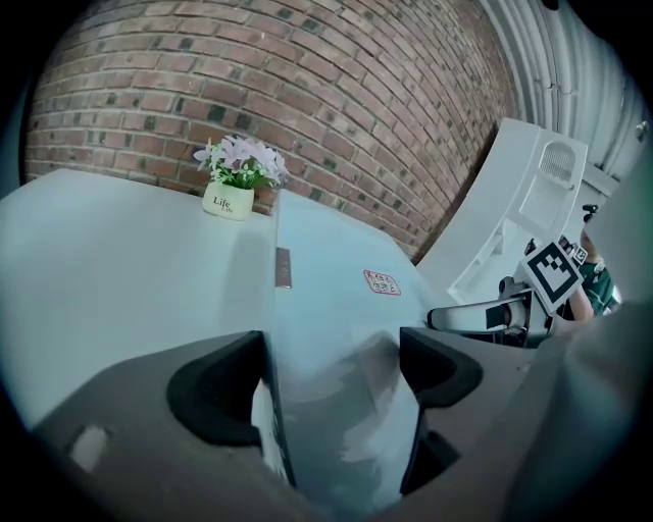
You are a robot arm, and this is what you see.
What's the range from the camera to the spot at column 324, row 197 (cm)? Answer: ~50.0 cm
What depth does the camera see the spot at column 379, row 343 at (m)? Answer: ~0.095 m
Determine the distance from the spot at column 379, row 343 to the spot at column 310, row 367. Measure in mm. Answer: ~53 mm
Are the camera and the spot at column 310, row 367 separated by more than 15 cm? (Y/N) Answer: N
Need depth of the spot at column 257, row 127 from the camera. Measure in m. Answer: ~0.308 m
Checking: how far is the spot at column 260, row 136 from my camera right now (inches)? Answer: ~12.7 in
